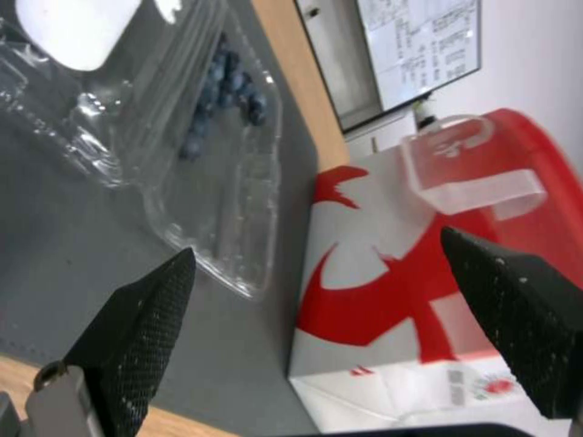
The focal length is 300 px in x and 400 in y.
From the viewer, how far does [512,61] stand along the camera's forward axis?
7.407 feet

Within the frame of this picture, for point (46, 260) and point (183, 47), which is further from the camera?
point (183, 47)

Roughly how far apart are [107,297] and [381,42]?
98.68 inches

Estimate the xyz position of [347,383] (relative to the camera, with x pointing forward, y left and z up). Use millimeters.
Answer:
(282, -55, -116)

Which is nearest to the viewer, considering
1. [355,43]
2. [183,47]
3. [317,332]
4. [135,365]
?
[135,365]

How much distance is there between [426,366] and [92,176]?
26.3 centimetres

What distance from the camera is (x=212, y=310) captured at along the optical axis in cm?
21.7

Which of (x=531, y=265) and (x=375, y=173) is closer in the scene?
(x=531, y=265)

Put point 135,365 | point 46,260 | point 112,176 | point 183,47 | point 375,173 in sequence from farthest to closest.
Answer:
1. point 375,173
2. point 183,47
3. point 112,176
4. point 46,260
5. point 135,365

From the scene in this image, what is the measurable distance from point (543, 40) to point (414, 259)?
9.095 ft

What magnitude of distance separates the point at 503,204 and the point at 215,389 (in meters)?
0.277

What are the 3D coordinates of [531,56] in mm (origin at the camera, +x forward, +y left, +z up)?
(2228, -1845, 950)

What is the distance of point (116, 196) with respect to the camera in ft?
0.534

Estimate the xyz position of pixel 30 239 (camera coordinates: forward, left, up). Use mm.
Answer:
(124, 109, -5)

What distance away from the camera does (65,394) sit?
6.1 cm

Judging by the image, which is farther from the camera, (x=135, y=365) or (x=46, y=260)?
(x=46, y=260)

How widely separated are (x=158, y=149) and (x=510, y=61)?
2880mm

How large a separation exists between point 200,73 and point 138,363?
222 millimetres

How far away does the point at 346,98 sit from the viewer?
2733 millimetres

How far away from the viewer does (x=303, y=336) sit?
1.010 ft

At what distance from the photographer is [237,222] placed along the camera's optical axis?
267 mm

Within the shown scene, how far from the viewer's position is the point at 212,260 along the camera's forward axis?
22.7 centimetres

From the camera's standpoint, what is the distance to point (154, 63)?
207mm
